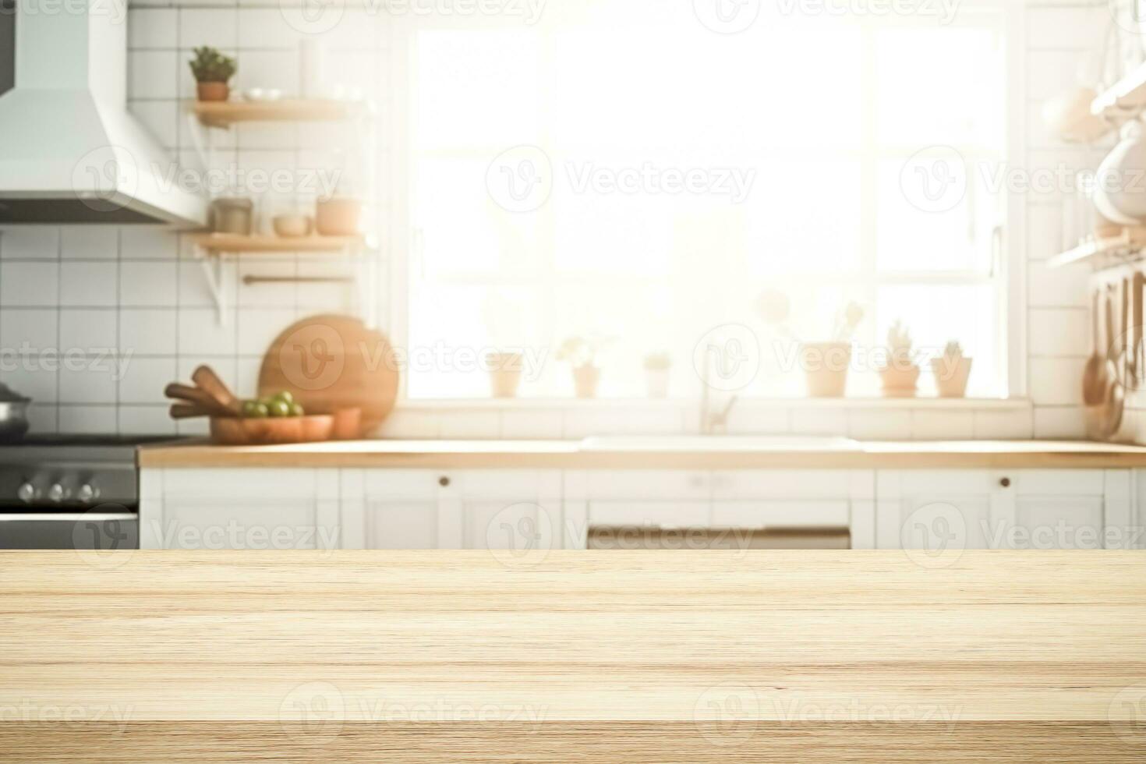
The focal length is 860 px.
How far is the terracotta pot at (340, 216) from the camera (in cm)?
273.8
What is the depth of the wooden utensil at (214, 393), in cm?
242.0
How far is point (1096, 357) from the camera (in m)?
2.791
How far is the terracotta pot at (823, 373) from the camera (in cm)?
288.9
